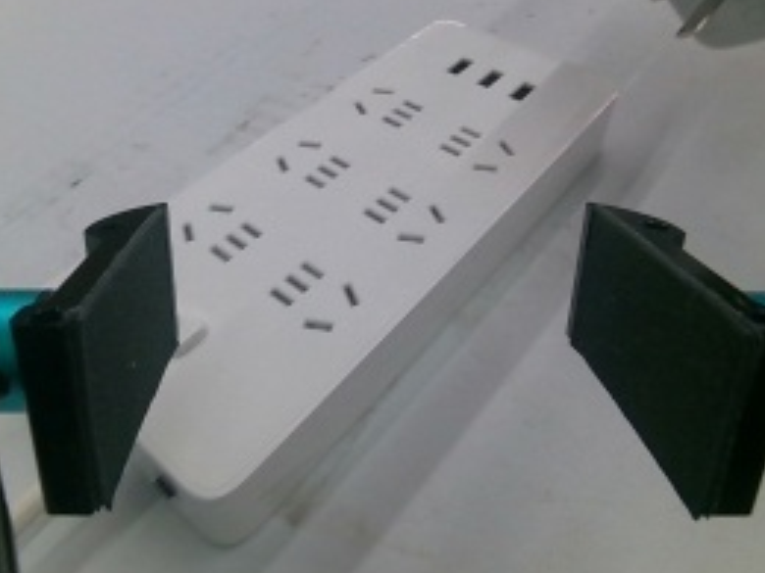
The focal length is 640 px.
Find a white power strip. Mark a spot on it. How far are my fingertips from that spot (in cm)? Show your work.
Where the fingertips would meet: at (372, 283), depth ~ 11.4 cm
White power strip: at (342, 233), depth ~ 19.7 cm
Ahead = object depth - fingertip depth = 19.7 - 11.4 = 8.3 cm
Right of the fingertips ~ -0.2 cm
Down from the fingertips ~ -1.0 cm
Straight-line distance = sqrt(ahead**2 + right**2 + down**2) = sqrt(8.3**2 + (-0.2)**2 + (-1.0)**2) = 8.4 cm
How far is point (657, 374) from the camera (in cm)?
8.7
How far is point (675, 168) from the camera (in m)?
0.259
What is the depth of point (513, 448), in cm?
17.9
